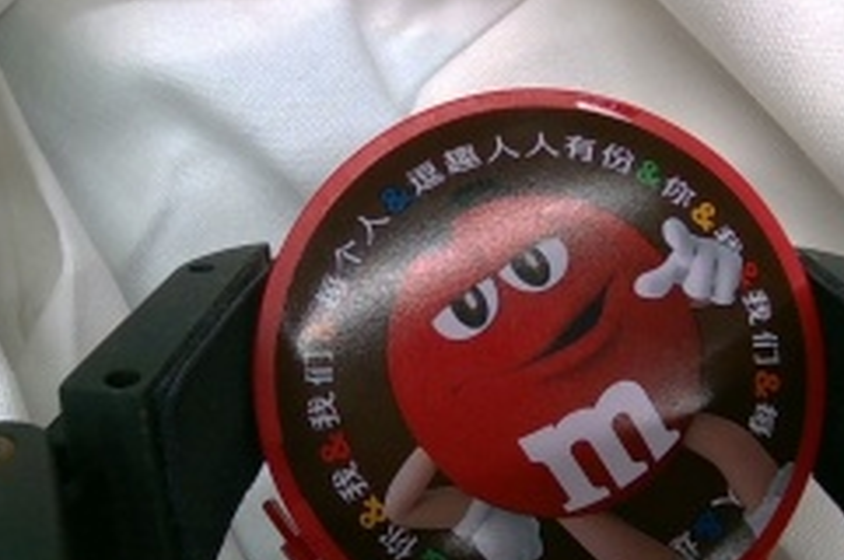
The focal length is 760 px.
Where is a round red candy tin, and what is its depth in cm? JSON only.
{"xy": [541, 341], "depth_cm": 7.7}
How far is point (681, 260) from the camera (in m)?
0.080
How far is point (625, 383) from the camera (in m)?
0.077
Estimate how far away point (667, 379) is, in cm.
7.7
